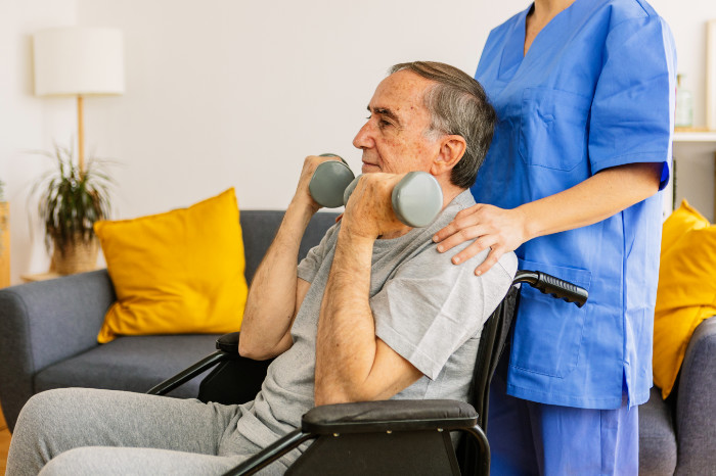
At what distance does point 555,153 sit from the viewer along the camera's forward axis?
134 centimetres

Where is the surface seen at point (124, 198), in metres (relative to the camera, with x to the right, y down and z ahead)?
(-1.15, -0.19, 3.62)

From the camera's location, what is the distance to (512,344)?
4.46 feet

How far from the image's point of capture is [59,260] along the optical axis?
10.7ft

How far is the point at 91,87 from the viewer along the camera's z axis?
3.27 m

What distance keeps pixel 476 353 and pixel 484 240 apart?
20cm

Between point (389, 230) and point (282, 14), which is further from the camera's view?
point (282, 14)

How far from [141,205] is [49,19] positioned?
992mm

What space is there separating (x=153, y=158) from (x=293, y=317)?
2.24 meters

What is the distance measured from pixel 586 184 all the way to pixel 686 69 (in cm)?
179

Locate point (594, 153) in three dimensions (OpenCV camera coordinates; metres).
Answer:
(0.42, -0.15, 1.30)

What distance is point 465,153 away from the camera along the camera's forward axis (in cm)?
138

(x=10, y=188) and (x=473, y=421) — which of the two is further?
(x=10, y=188)

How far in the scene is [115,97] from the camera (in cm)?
358

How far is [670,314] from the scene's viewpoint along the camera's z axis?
2139mm

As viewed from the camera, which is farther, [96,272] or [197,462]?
[96,272]

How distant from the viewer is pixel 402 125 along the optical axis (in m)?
1.37

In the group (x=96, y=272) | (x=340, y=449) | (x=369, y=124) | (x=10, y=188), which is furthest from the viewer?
(x=10, y=188)

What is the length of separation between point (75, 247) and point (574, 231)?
252 centimetres

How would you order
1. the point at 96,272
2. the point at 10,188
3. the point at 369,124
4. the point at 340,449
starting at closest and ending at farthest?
the point at 340,449 → the point at 369,124 → the point at 96,272 → the point at 10,188

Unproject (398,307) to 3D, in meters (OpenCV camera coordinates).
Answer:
(0.07, 0.11, 1.21)

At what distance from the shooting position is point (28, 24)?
3469 mm

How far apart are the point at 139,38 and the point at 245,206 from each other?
3.22 feet
